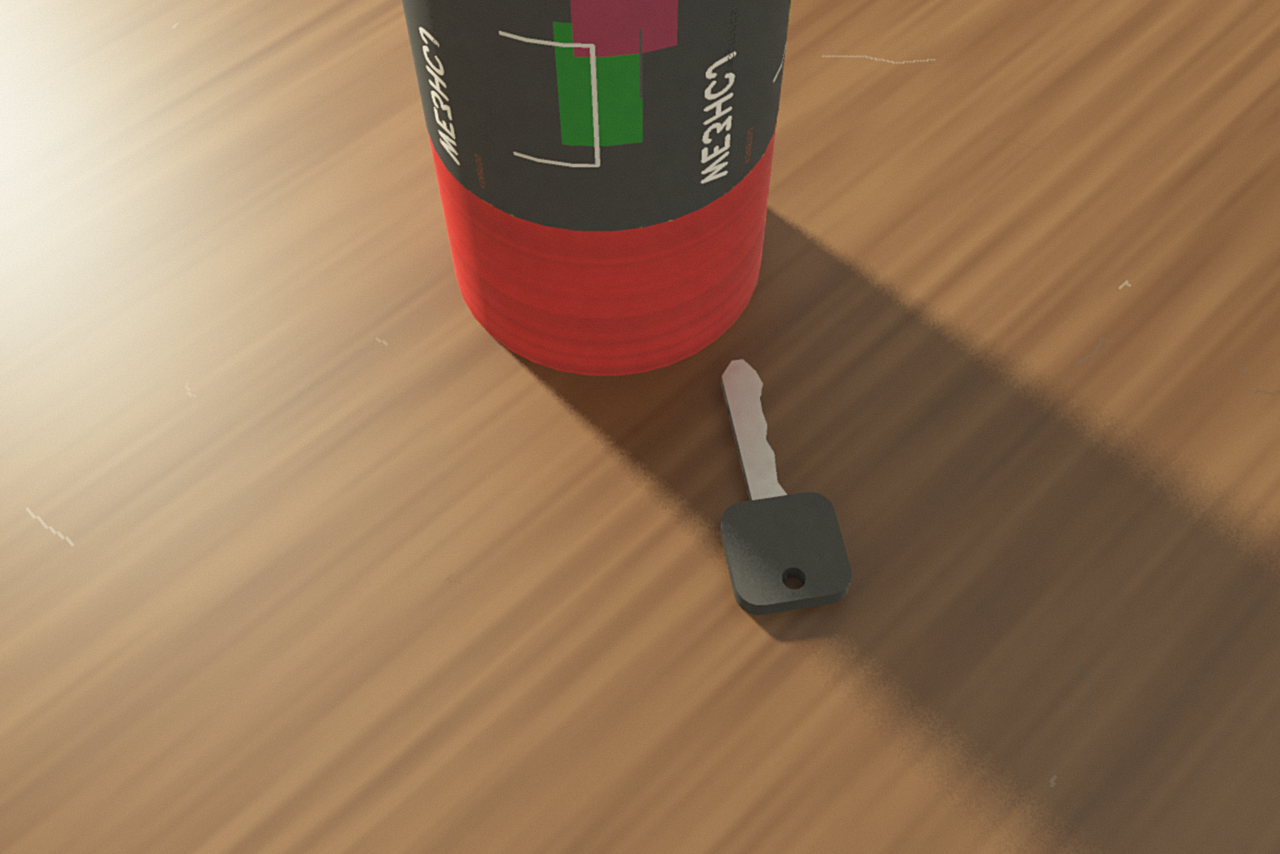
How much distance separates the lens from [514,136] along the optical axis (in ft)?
0.634

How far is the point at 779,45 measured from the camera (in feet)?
0.656

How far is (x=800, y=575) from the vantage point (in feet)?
0.712

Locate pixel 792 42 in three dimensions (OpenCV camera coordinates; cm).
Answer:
(3.4, -8.5, 28.9)

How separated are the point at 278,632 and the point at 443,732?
0.108 feet

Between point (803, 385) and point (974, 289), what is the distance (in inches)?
1.61

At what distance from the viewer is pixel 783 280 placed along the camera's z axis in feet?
0.830

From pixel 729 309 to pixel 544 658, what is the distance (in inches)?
2.89

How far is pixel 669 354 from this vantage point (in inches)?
9.43

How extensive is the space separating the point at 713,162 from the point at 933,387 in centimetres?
6.5

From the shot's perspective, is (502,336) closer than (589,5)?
No

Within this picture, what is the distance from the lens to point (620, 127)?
0.189 m

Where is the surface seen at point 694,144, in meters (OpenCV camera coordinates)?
(0.008, -0.042, 0.197)

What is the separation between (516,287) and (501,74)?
0.161ft

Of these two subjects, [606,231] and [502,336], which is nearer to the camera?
[606,231]

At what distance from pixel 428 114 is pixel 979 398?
4.30 inches

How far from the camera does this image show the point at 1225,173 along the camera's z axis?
267 mm

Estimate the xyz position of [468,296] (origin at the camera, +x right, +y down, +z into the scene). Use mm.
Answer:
(-32, -24, 245)

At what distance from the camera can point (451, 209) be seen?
0.225 metres

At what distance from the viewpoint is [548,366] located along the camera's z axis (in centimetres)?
24.2

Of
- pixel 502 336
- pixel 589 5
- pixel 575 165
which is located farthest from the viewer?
pixel 502 336

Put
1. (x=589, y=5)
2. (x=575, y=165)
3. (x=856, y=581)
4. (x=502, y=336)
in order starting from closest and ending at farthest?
(x=589, y=5) < (x=575, y=165) < (x=856, y=581) < (x=502, y=336)

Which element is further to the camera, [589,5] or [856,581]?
[856,581]
